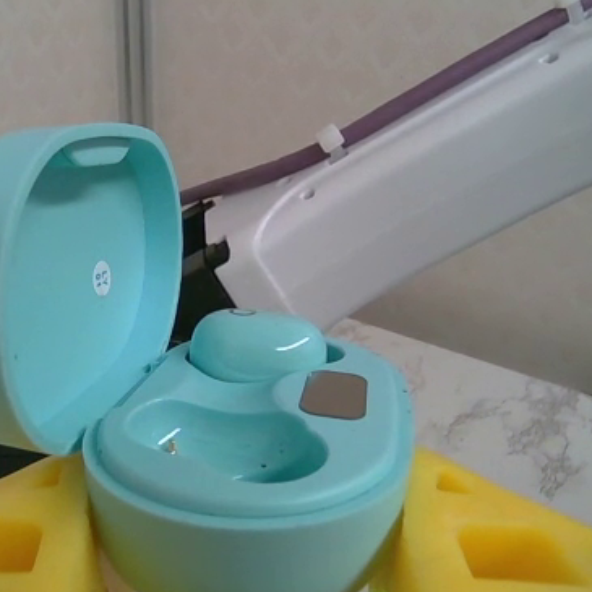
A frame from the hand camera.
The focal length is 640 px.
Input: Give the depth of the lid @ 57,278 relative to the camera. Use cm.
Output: About 9.0 cm
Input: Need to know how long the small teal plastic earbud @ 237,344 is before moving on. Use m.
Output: About 0.021 m
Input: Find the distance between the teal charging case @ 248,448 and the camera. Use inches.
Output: About 3.2 in
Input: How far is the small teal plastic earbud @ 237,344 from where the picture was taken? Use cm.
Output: About 9.6 cm
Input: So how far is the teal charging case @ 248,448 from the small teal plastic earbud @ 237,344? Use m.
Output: About 0.020 m
